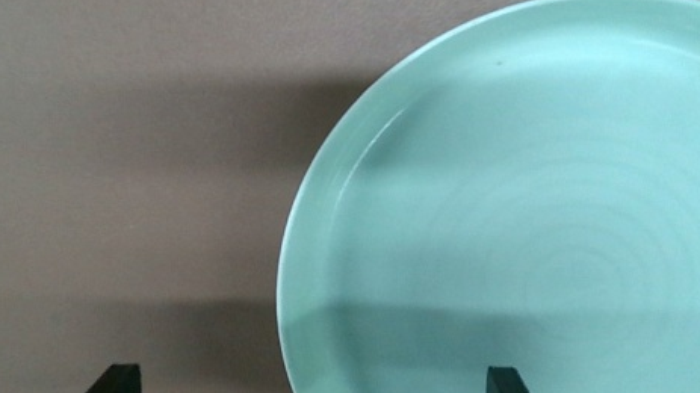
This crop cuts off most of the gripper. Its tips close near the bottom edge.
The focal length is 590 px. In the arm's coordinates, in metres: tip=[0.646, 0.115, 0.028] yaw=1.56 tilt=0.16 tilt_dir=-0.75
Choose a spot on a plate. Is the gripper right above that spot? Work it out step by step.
Plate: pixel (578, 195)
Where the gripper would land: (331, 324)
Offset right in the picture: about 0.078 m
Offset up in the picture: about 0.045 m
Picture right, in the arm's axes = (cos(yaw), sin(yaw)) = (cos(1.56), sin(1.56)) = (0.011, 1.000)
Picture up, in the arm's axes = (-sin(yaw), cos(yaw)) = (-1.000, 0.011)
Move = offset right * picture right + offset up * picture up = 0.078 * (0.011, 1.000) + 0.045 * (-1.000, 0.011) = (-0.044, 0.078) m
New position = tip + move = (0.646, 0.115) + (-0.044, 0.078) = (0.602, 0.193) m
Distance to move = sqrt((-0.044)^2 + 0.078^2) = 0.090 m
Lined up (within 0.02 m)? 0.090 >= 0.02, so no
